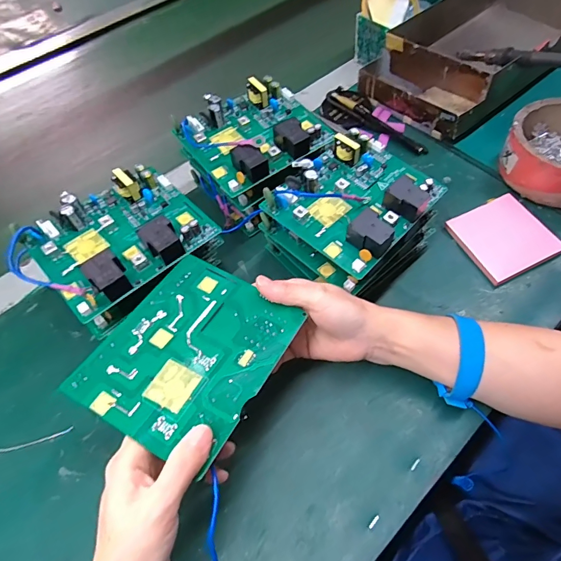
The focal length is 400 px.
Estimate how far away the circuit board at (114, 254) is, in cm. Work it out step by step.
Opposite edges: (22, 280), (170, 182)
Actual span ≈ 14.9 cm
Span in the image = √((170 − 22)² + (280 − 182)²) = 178 px
Depth = focal length × actual span ÷ span in the image = 400 × 14.9 ÷ 178 = 33.5 cm
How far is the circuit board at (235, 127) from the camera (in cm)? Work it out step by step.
Opposite edges: (195, 182), (299, 101)
Actual span ≈ 13.4 cm
Span in the image = √((299 − 195)² + (182 − 101)²) = 132 px
Depth = focal length × actual span ÷ span in the image = 400 × 13.4 ÷ 132 = 40.6 cm
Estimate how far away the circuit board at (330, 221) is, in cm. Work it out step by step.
Opposite edges: (284, 266), (411, 166)
Actual span ≈ 14.0 cm
Span in the image = √((411 − 284)² + (266 − 166)²) = 162 px
Depth = focal length × actual span ÷ span in the image = 400 × 14.0 ÷ 162 = 34.6 cm
